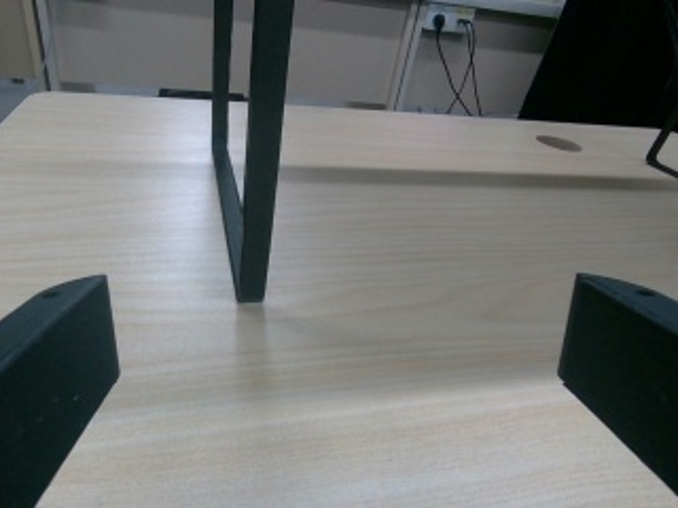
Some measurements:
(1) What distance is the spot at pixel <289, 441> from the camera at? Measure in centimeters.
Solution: Approximately 17.8 centimeters.
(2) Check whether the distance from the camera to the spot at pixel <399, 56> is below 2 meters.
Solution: Yep.
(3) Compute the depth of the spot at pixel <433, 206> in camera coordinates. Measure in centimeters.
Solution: Approximately 38.4 centimeters.
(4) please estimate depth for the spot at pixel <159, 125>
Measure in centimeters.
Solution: Approximately 43.9 centimeters.
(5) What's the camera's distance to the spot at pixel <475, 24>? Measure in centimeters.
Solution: Approximately 163.2 centimeters.
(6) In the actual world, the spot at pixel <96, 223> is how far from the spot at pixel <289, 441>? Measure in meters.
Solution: Approximately 0.191 meters.
